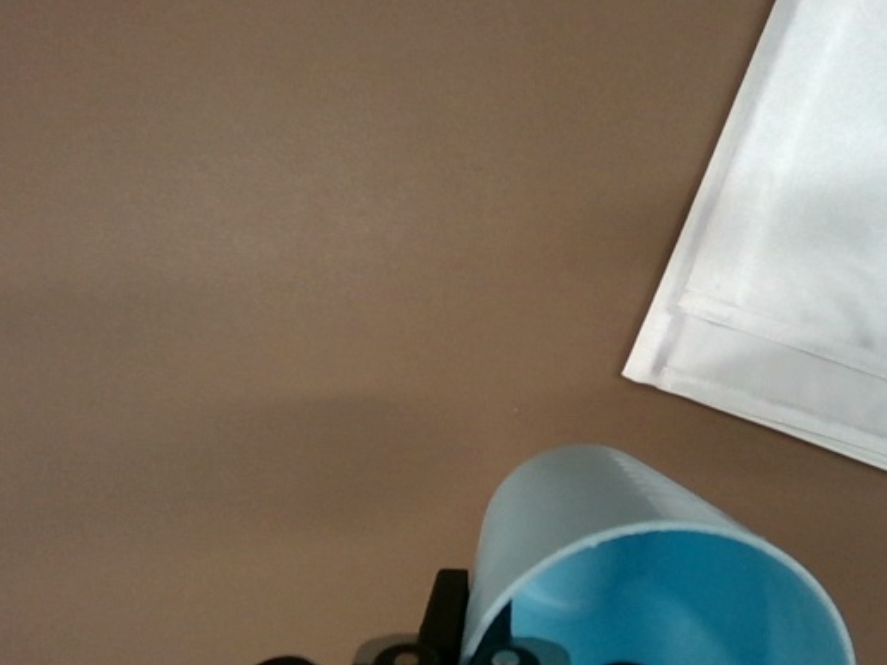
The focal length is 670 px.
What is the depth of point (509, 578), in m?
0.131
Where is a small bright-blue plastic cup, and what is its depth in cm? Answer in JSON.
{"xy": [617, 567], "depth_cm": 21.2}
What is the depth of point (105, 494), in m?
0.354
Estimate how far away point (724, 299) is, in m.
0.313
